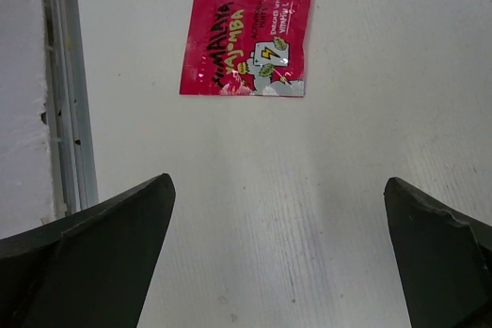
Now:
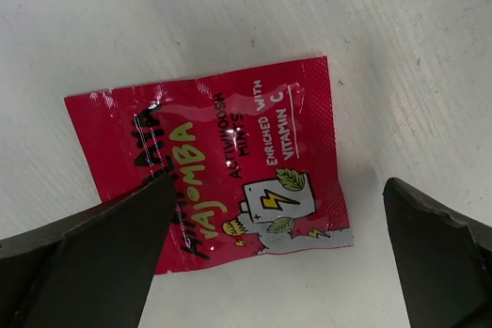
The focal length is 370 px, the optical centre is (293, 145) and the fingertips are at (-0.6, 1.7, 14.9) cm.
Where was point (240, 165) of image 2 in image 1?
[258, 32]
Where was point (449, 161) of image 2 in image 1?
[366, 55]
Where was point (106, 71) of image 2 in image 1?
out of view
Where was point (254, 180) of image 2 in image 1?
[262, 41]
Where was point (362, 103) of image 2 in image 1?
[326, 18]
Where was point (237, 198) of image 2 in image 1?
[250, 49]
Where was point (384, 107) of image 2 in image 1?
[336, 21]
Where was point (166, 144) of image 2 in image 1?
[228, 20]
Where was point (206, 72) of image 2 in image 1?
out of view
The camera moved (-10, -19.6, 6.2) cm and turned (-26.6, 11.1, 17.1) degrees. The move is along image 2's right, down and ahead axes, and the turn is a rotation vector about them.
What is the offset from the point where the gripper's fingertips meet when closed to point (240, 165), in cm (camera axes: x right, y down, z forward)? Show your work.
Match in image 1: (258, 32)
Lens distortion: small
With the camera's turn undone = (258, 32) rotated by (26.6, -11.1, -17.1) degrees = (83, -182)
Parallax in y = -182 − 165 = -347 px
Pixels from centre = -182 − 145 = -327 px
Depth = (focal length × move down − pixels from centre × move ahead) ÷ parallax = (370 × (-19.6) − (-327) × 6.2) ÷ (-347) = (-7252 − (-2027.4)) ÷ (-347) = -5224.6 ÷ (-347) = 15.1 cm
Right of the camera = (x − centre x) × depth ÷ focal length = (240 − 293) × 15.1 ÷ 370 = -2.2 cm
Down from the camera = (y − centre y) × depth ÷ focal length = (165 − 145) × 15.1 ÷ 370 = 0.8 cm
Offset = (right, down, depth) − fingertips = (-2.2, 0.8, 15.1) − (-0.6, 1.7, 14.9) = (-1.6, -0.9, 0.2) cm
Between the fingers? maybe
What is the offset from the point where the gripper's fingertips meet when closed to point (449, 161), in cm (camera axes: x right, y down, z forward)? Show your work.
Match in image 1: (366, 55)
Lens distortion: small
With the camera's turn undone = (366, 55) rotated by (26.6, -11.1, -17.1) degrees = (235, -176)
Parallax in y = -176 − 161 = -337 px
Pixels from centre = -176 − 145 = -321 px
Depth = (focal length × move down − pixels from centre × move ahead) ÷ parallax = (370 × (-19.6) − (-321) × 6.2) ÷ (-337) = (-7252 − (-1990.2)) ÷ (-337) = -5261.8 ÷ (-337) = 15.6 cm
Right of the camera = (x − centre x) × depth ÷ focal length = (449 − 293) × 15.6 ÷ 370 = 6.6 cm
Down from the camera = (y − centre y) × depth ÷ focal length = (161 − 145) × 15.6 ÷ 370 = 0.7 cm
Offset = (right, down, depth) − fingertips = (6.6, 0.7, 15.6) − (-0.6, 1.7, 14.9) = (7.2, -1.0, 0.7) cm
Between the fingers? no
